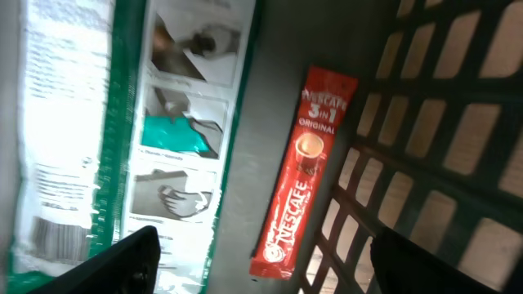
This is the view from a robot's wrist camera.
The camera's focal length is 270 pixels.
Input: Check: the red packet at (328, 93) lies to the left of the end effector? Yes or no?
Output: No.
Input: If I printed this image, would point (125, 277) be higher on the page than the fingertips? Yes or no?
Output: No.
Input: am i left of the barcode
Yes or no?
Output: No.
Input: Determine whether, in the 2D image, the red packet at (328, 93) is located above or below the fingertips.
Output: Above.
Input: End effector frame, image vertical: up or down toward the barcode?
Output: Down.
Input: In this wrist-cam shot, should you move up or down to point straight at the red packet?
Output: Up.
